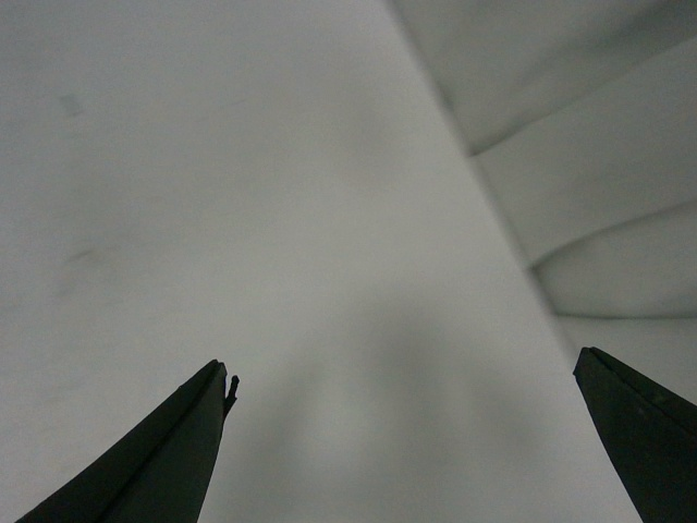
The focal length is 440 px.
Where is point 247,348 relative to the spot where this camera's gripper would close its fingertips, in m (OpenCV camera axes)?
(-0.052, 0.013, 0.090)

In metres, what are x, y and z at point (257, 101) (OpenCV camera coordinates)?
(-0.048, -0.086, 0.226)

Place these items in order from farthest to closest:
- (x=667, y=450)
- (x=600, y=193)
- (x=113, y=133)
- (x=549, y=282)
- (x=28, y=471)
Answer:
(x=549, y=282)
(x=600, y=193)
(x=113, y=133)
(x=28, y=471)
(x=667, y=450)

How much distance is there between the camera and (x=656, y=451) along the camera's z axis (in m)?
0.077

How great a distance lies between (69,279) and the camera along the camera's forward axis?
6.53 inches

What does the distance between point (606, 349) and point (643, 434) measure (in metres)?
0.233

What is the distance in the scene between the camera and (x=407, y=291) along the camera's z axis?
9.37 inches

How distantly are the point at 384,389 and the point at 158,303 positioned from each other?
0.113 meters

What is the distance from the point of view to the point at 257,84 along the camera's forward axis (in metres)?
0.228

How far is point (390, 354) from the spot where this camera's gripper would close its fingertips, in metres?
0.125

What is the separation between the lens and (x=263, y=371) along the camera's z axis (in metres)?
0.191

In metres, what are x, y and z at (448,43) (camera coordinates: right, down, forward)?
(0.065, -0.147, 0.283)

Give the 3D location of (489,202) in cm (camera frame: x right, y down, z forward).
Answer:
(9.2, -4.2, 28.3)

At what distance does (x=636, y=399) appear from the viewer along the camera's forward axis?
0.081 metres

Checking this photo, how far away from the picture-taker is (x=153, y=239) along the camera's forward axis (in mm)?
184

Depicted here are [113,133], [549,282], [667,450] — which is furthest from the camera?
[549,282]

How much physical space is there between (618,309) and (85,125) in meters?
0.302

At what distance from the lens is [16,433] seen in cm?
14.8

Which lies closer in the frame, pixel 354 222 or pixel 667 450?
pixel 667 450

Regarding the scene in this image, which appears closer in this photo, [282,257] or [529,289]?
[282,257]

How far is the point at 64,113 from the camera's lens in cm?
18.1

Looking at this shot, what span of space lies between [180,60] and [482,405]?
0.786ft

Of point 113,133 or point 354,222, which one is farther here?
point 354,222

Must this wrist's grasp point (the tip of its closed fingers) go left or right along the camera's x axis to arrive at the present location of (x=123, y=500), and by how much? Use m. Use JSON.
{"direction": "left", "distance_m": 0.041}

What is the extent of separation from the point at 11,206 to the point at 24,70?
0.061 metres

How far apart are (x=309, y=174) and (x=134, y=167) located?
0.084 meters

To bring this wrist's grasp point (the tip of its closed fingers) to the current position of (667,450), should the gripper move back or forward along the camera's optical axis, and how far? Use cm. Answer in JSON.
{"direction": "back", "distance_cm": 2.5}
